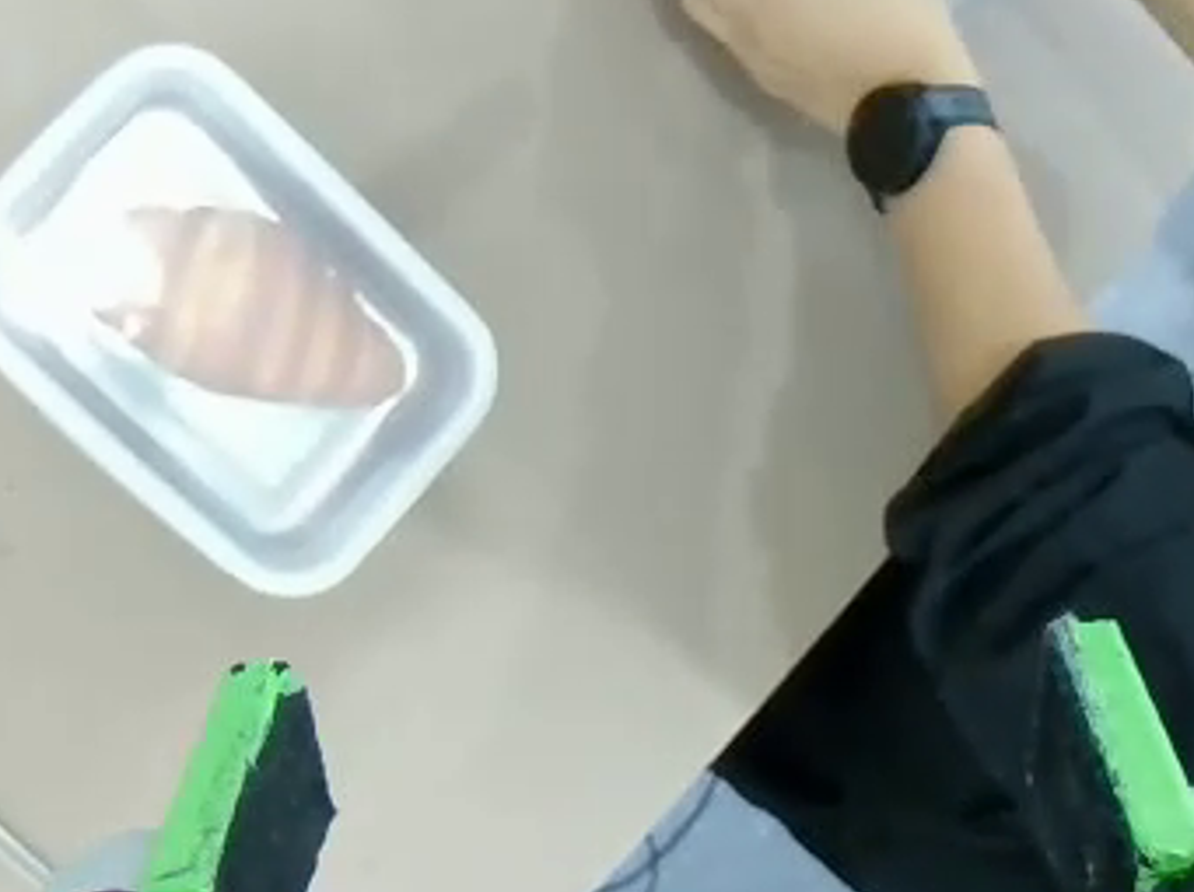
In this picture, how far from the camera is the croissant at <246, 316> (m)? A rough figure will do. 0.46
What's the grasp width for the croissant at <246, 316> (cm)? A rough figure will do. 7
